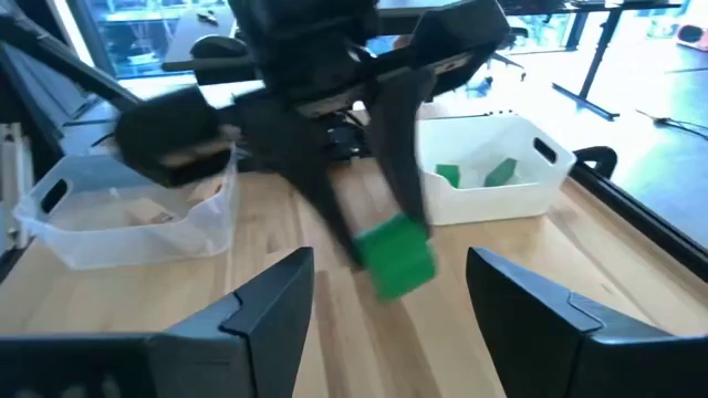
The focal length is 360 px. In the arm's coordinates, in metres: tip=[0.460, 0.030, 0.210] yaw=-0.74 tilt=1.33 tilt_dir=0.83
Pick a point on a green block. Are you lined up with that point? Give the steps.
Green block: at (394, 249)
Spot straight below the gripper: below the picture
Offset right in the picture ≈ 0.004 m
Offset up in the picture ≈ 0.044 m
Picture right, in the arm's axes = (cos(yaw), sin(yaw)) = (cos(-0.74), sin(-0.74)) = (0.738, -0.674)
Picture up, in the arm's axes = (-sin(yaw), cos(yaw)) = (0.674, 0.738)
Move = offset right · picture right + offset up · picture up = 0.004 · (0.738, -0.674) + 0.044 · (0.674, 0.738) = (0.033, 0.030) m
Goal = tip + move = (0.460, 0.030) + (0.033, 0.030) = (0.493, 0.060) m
Distance to move = √(0.033² + 0.030²) = 0.045 m
Lined up (within 0.02 m)? 0.045 ≥ 0.02, so no
